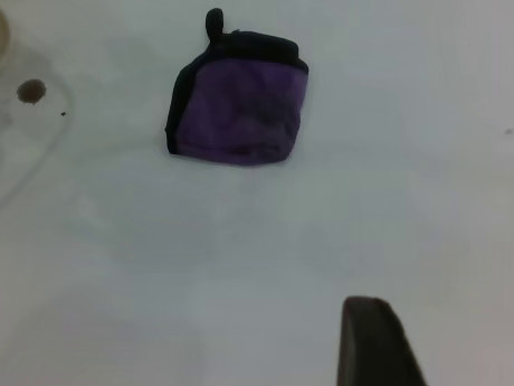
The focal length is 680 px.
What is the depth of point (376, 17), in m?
0.611
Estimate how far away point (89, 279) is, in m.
0.498
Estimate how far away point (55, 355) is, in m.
0.471
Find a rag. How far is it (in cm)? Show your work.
Location: (238, 107)
Endpoints: (176, 77), (302, 104)
Apparent span = sqrt((302 - 176)^2 + (104 - 77)^2) = 129 px
True span: about 10.8 cm
Distance from the camera = focal length * true span / apparent span = 680 * 10.8 / 129 = 56.9 cm
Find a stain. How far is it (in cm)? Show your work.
Location: (31, 91)
Endpoints: (21, 101), (42, 80)
Apparent span = sqrt((42 - 21)^2 + (101 - 80)^2) = 30 px
True span: about 2.6 cm
Distance from the camera = focal length * true span / apparent span = 680 * 2.6 / 30 = 58.9 cm
